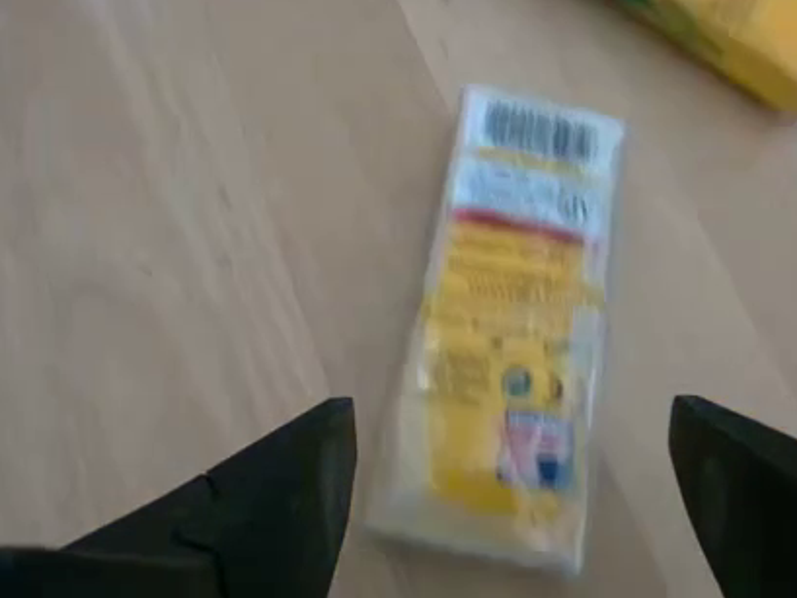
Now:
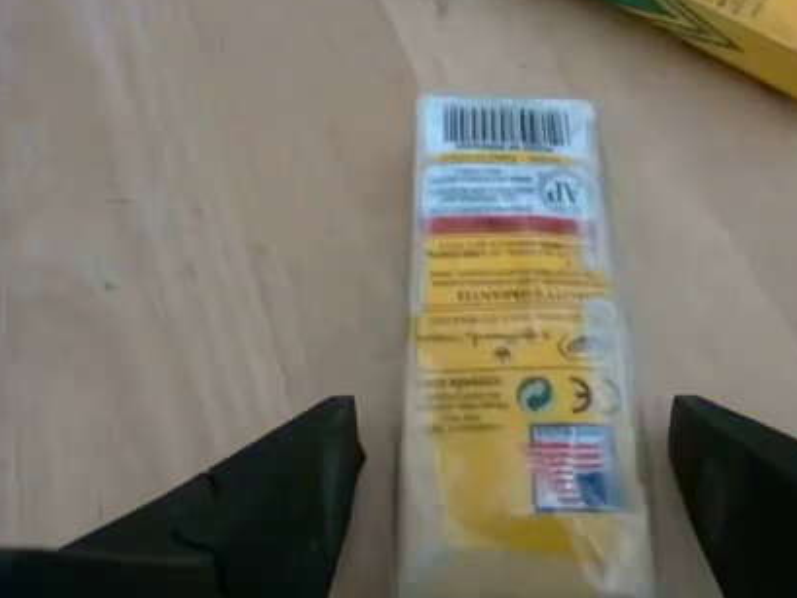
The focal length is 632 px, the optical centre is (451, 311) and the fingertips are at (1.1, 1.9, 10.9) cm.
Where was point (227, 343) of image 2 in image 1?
[264, 327]
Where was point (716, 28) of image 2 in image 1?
[704, 33]
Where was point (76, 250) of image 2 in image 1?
[107, 237]
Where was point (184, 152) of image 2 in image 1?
[204, 138]
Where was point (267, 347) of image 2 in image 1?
[301, 330]
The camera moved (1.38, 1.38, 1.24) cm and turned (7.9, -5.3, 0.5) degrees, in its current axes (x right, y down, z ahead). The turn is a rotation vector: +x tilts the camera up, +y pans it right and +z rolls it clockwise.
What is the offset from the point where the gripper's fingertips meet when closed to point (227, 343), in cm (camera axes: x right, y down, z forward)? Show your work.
Match in image 1: (264, 327)
Lens distortion: small
Without the rotation = (264, 327) rotated by (-7.9, 5.3, -0.5) degrees = (325, 415)
Shift in x = 325 - 227 = 98 px
Pixels from centre = 325 - 451 = -126 px
Depth = (focal length · move right - pixels from centre · move ahead) / shift = (632 · 1.38 - (-126) · 1.24) / 98 = (872.16 - (-156.24)) / 98 = 1028.4 / 98 = 10.5 cm
Right of the camera = (x - centre x) · depth / focal length = (227 - 451) · 10.5 / 632 = -3.7 cm
Down from the camera = (y - centre y) · depth / focal length = (343 - 311) · 10.5 / 632 = 0.5 cm
Offset = (right, down, depth) - fingertips = (-3.7, 0.5, 10.5) - (1.1, 1.9, 10.9) = (-4.8, -1.4, -0.4) cm
Is that point where the fingertips would close? maybe
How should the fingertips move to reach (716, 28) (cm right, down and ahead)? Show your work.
Match in image 1: (704, 33)
Lens distortion: small
Without the rotation = (704, 33) rotated by (-7.9, 5.3, -0.5) degrees = (758, 120)
Shift in y = 120 - 28 = 92 px
Pixels from centre = 120 - 311 = -191 px
Depth = (focal length · move down - pixels from centre · move ahead) / shift = (632 · 1.38 - (-191) · 1.24) / 92 = (872.16 - (-236.84)) / 92 = 1109 / 92 = 12.1 cm
Right of the camera = (x - centre x) · depth / focal length = (716 - 451) · 12.1 / 632 = 5.1 cm
Down from the camera = (y - centre y) · depth / focal length = (28 - 311) · 12.1 / 632 = -5.4 cm
Offset = (right, down, depth) - fingertips = (5.1, -5.4, 12.1) - (1.1, 1.9, 10.9) = (4.0, -7.3, 1.2) cm
Is that point where the fingertips would close? no
